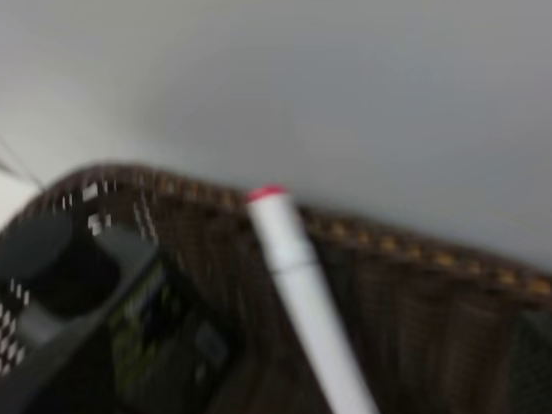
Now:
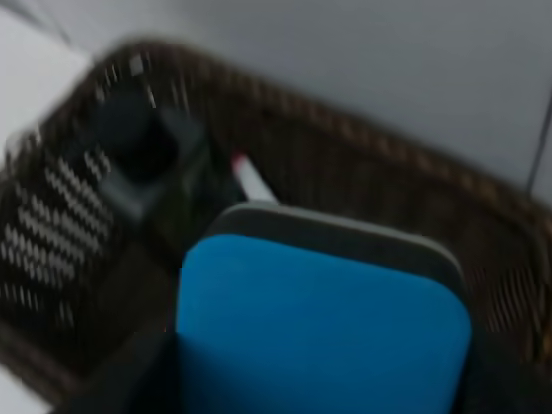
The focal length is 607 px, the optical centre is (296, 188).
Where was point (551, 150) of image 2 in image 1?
out of view
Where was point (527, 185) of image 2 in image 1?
out of view
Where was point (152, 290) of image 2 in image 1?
out of view
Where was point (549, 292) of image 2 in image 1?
out of view
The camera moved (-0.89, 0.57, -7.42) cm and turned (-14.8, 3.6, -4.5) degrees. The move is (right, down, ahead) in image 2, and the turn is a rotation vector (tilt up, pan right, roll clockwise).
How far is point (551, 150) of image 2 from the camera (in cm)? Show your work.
Same point in image 1: out of view, so can't triangulate
Estimated depth ~ 28.5 cm
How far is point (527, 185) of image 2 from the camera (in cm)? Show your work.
Same point in image 1: out of view, so can't triangulate
Estimated depth ~ 31.4 cm
